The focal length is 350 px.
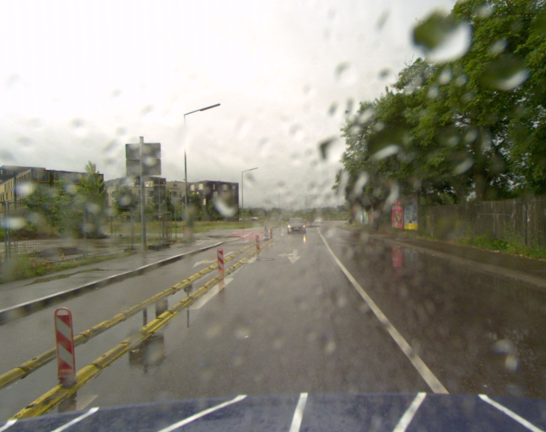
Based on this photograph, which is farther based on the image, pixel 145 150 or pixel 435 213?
pixel 435 213

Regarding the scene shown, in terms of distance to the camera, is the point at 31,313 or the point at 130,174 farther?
the point at 130,174

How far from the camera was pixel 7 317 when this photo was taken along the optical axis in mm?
6585

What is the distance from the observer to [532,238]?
34.7ft

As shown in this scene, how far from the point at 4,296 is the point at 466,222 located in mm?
17133

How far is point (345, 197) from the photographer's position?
36.9m

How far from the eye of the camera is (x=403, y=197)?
21684mm

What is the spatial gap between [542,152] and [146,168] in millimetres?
14821

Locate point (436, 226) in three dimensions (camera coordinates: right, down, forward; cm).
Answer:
(919, 58, 1859)

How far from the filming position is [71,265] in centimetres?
1240

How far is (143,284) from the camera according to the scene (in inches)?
390

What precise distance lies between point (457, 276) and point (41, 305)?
668 inches

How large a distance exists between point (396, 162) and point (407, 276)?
12.9 meters

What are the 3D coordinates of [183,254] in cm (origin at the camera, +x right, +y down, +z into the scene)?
(-391, 175, 1633)

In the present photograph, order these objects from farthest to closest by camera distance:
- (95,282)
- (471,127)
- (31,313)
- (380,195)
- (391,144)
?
(380,195)
(391,144)
(471,127)
(95,282)
(31,313)

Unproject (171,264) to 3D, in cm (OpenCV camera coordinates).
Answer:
(-374, 185, 1365)

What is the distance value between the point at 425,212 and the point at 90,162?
26.4 metres

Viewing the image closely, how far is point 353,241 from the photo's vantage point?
21.2 m

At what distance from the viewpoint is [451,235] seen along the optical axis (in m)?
17.7

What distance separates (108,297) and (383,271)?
23.8ft

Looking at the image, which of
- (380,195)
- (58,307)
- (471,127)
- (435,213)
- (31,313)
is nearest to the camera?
(31,313)

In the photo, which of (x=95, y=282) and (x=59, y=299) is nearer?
(x=59, y=299)

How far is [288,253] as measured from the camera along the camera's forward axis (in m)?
15.6
